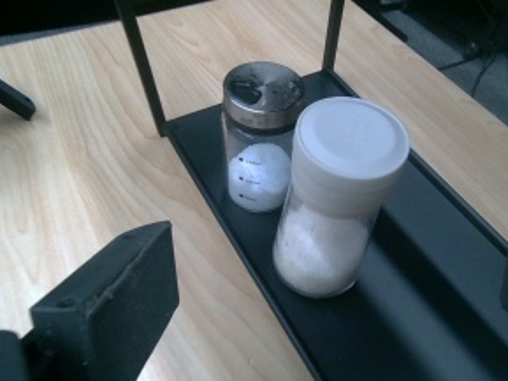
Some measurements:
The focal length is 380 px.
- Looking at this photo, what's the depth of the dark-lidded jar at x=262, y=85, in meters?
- Close to 0.251 m.
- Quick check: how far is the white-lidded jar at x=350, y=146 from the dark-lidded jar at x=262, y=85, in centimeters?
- Best guess: 10.0 cm.
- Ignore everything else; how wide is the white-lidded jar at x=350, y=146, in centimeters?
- Best guess: 4.9 cm.
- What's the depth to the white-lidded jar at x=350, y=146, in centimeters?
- Around 18.1 cm.
